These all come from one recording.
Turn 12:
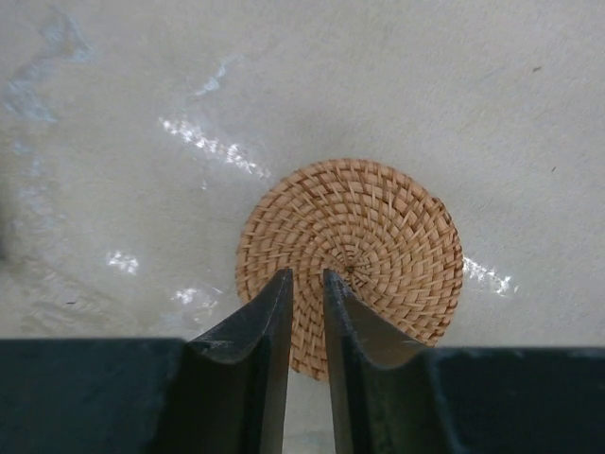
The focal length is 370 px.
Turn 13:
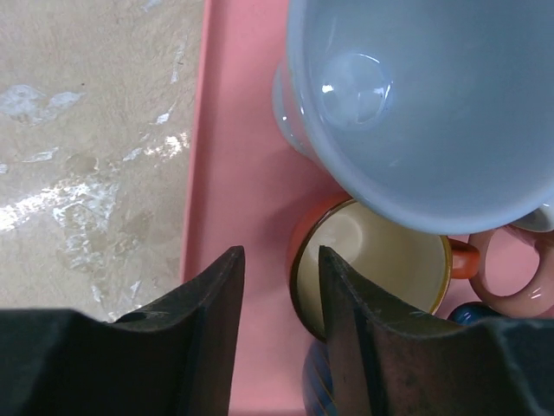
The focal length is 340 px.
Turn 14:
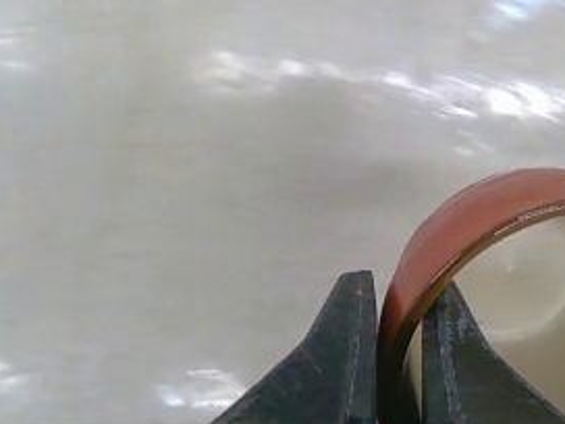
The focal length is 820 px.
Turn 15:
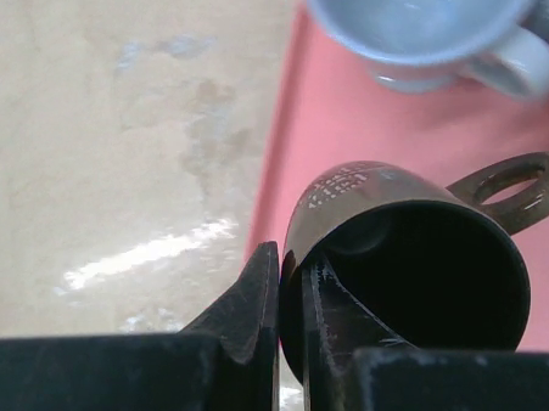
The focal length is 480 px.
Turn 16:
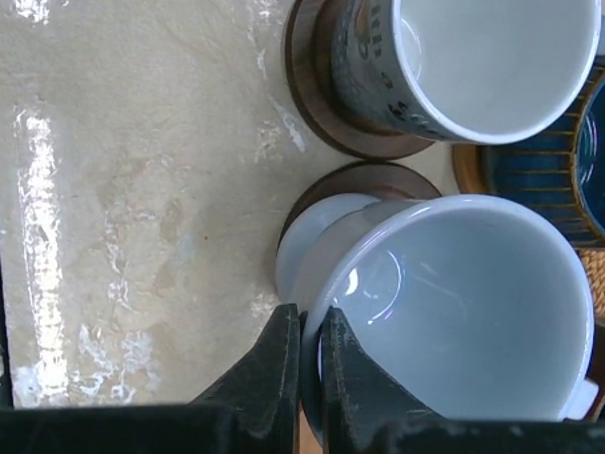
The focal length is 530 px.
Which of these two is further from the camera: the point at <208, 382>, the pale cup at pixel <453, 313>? The point at <208, 382>.
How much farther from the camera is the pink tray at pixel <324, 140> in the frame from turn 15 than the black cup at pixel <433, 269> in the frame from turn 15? Around 106 mm.
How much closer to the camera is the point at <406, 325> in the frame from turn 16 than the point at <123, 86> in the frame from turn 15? 117 mm.
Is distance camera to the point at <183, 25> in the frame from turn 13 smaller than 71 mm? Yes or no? No.
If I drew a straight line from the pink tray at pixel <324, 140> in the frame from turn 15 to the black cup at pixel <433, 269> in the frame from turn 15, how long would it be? Around 124 mm.
